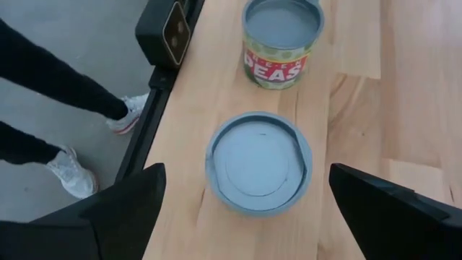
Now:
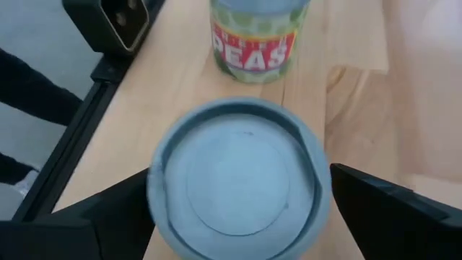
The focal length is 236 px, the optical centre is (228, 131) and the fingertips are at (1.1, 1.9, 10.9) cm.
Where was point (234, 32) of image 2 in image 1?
[263, 57]
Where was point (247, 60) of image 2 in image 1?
[271, 75]
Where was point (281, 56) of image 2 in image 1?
[297, 71]
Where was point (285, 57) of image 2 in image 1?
[299, 71]
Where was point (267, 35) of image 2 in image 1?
[288, 59]
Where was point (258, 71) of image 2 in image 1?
[278, 82]
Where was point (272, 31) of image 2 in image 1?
[291, 57]
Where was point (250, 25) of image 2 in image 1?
[276, 54]
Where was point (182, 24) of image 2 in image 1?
[216, 37]
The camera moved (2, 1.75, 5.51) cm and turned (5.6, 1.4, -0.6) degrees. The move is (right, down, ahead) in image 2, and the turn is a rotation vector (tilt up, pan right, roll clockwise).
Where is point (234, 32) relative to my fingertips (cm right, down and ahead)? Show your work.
Same point in image 1: (263, 57)
Lens distortion: small
Corrected for the turn = (263, 57) rotated by (-5.6, -1.4, 0.6) degrees = (257, 82)
Parallax in y = 82 - 32 = 50 px
Pixels from centre = 82 - 131 = -49 px
Depth = (focal length * move down - pixels from centre * move ahead) / parallax = (236 * 1.75 - (-49) * 5.51) / 50 = (413 - (-269.99)) / 50 = 682.99 / 50 = 13.7 cm
Right of the camera = (x - centre x) * depth / focal length = (234 - 228) * 13.7 / 236 = 0.3 cm
Down from the camera = (y - centre y) * depth / focal length = (32 - 131) * 13.7 / 236 = -5.7 cm
From the fingertips = (right, down, depth) - fingertips = (0.3, -5.7, 13.7) - (1.1, 1.9, 10.9) = (-0.8, -7.6, 2.8) cm
Between the fingers? no
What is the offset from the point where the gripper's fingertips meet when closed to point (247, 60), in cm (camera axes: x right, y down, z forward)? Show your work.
Same point in image 1: (271, 75)
Lens distortion: small
Corrected for the turn = (271, 75) rotated by (-5.6, -1.4, 0.6) degrees = (265, 99)
Parallax in y = 99 - 60 = 39 px
Pixels from centre = 99 - 131 = -32 px
Depth = (focal length * move down - pixels from centre * move ahead) / parallax = (236 * 1.75 - (-32) * 5.51) / 39 = (413 - (-176.32)) / 39 = 589.32 / 39 = 15.1 cm
Right of the camera = (x - centre x) * depth / focal length = (247 - 228) * 15.1 / 236 = 1.2 cm
Down from the camera = (y - centre y) * depth / focal length = (60 - 131) * 15.1 / 236 = -4.5 cm
From the fingertips = (right, down, depth) - fingertips = (1.2, -4.5, 15.1) - (1.1, 1.9, 10.9) = (0.1, -6.4, 4.2) cm
Between the fingers? no
